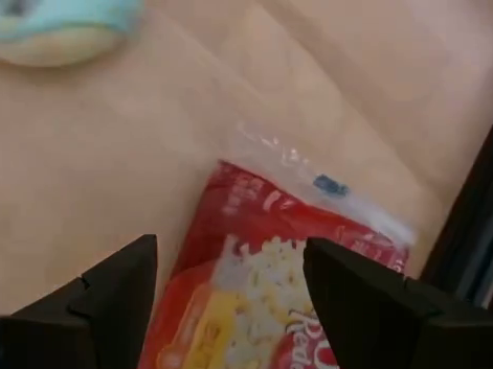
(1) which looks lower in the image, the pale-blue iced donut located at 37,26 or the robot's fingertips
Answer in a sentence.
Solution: In the image, the robot's fingertips appear lower than the pale-blue iced donut located at 37,26.
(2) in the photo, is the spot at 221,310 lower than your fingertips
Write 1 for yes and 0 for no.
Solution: 1.
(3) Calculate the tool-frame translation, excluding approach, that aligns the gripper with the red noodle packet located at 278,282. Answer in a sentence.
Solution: The sideways and vertical offset from the gripper's axis to the red noodle packet located at 278,282 is 3 centimeters right and 4 centimeters down.
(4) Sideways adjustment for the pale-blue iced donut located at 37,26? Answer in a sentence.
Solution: The arm's lateral step to align the jaws with the pale-blue iced donut located at 37,26 is 7 centimeters left.
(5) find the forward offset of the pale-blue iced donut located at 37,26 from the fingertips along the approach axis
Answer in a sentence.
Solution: To be level with the pale-blue iced donut located at 37,26, the gripper must still advance 5 centimeters.
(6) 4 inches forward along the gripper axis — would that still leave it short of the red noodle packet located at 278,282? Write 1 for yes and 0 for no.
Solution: 0
